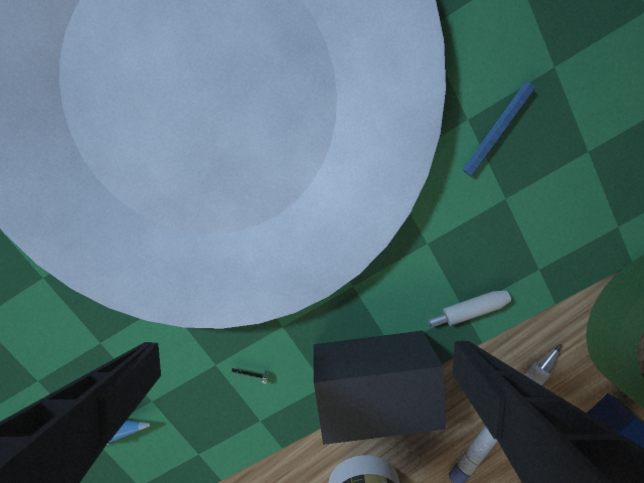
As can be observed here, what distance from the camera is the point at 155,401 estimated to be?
240mm

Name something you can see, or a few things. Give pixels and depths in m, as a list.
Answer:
- plug [471, 308]: 0.218 m
- pen [484, 438]: 0.247 m
- plate [214, 146]: 0.195 m
- block [378, 387]: 0.198 m
- bolt [253, 374]: 0.232 m
- cube [619, 419]: 0.235 m

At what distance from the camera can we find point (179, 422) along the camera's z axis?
9.65 inches

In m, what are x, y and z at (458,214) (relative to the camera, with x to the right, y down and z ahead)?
(0.077, -0.015, 0.213)

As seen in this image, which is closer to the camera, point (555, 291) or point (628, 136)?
point (628, 136)

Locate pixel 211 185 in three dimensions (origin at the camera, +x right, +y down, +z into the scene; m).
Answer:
(-0.059, -0.030, 0.201)

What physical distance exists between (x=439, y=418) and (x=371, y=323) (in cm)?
6.2

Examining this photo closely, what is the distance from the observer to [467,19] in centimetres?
18.7

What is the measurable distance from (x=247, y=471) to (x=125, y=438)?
8.4cm

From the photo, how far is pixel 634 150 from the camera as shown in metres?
0.206

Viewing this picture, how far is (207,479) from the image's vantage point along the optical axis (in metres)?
0.258

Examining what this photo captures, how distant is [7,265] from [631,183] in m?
0.355

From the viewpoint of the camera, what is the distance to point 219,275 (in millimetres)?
207

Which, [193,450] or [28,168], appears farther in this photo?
[193,450]

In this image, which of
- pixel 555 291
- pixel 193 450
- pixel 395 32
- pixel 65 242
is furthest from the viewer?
pixel 193 450

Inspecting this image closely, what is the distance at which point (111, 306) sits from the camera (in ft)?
0.669

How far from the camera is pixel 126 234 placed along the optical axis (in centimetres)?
20.2

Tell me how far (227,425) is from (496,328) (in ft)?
0.600
